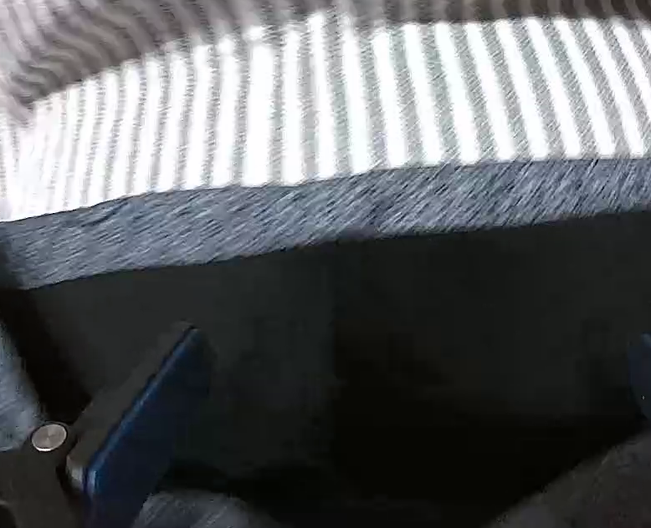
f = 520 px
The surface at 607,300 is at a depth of 16.2 cm.
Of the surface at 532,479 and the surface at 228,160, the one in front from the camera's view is the surface at 532,479.
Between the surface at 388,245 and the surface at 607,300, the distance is 8.0 cm.
